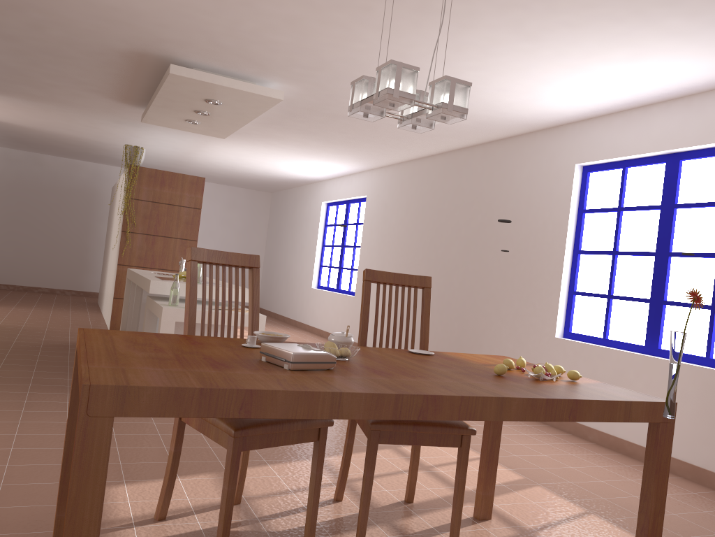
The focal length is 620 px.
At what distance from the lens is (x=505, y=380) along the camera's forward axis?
2.06 meters

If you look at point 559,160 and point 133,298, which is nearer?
point 559,160

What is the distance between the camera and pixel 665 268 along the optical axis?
14.2ft

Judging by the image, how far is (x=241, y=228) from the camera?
41.8ft

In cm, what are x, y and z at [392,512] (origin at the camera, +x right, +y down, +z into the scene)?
(16, 108, 275)

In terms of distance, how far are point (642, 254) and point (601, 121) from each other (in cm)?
114

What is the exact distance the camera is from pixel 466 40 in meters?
3.71

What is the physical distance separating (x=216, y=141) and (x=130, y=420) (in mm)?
4958

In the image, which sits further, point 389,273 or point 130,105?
point 130,105

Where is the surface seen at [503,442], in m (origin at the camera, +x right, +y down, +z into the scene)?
(1.00, 1.20, 4.25)

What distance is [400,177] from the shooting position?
7.86m

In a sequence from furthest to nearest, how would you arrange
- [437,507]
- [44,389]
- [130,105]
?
[130,105]
[44,389]
[437,507]

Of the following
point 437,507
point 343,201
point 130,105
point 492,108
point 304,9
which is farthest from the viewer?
point 343,201

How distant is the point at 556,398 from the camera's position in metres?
1.82

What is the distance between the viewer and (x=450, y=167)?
683 cm

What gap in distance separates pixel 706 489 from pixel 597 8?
284 centimetres

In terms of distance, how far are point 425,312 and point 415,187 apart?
4.74m

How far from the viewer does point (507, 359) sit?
92.7 inches

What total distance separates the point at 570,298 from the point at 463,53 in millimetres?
2267

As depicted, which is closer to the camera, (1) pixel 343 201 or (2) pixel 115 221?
(2) pixel 115 221

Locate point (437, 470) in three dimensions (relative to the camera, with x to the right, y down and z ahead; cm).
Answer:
(45, 112, 345)

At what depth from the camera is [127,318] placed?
6470 millimetres

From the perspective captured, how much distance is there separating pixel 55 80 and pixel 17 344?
8.19ft
